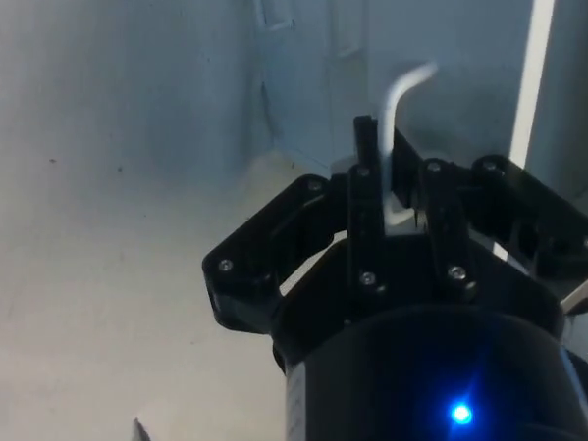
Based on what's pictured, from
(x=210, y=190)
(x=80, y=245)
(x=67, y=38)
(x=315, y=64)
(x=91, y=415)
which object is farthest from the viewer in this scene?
(x=91, y=415)

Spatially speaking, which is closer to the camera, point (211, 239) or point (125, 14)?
point (125, 14)

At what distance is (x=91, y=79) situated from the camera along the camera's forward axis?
457 mm

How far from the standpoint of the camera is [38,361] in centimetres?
54.7

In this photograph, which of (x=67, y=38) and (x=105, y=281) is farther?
(x=105, y=281)

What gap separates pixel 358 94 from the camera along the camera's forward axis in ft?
1.461

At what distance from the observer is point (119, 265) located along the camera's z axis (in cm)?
55.1

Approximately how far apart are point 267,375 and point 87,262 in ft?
1.102

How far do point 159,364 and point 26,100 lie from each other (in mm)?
324

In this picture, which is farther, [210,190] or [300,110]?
[210,190]

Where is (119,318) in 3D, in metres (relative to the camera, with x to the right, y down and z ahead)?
(-0.169, 0.095, 0.582)

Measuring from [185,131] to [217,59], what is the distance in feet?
0.224

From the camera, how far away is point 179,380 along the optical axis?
67.8 centimetres

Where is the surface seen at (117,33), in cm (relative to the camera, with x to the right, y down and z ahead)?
(-13.2, -13.9, 45.2)

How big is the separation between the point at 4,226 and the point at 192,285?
0.203 metres

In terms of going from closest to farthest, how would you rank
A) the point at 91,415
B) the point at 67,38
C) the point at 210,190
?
the point at 67,38
the point at 210,190
the point at 91,415

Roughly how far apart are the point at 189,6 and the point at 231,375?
0.442 meters

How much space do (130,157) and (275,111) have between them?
0.144m

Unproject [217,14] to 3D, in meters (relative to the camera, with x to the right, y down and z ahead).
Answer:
(-0.062, -0.169, 0.493)

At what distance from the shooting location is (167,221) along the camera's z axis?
561 mm

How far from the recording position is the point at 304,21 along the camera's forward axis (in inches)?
18.06

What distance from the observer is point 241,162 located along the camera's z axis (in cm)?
58.2

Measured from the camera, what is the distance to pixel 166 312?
24.22 inches
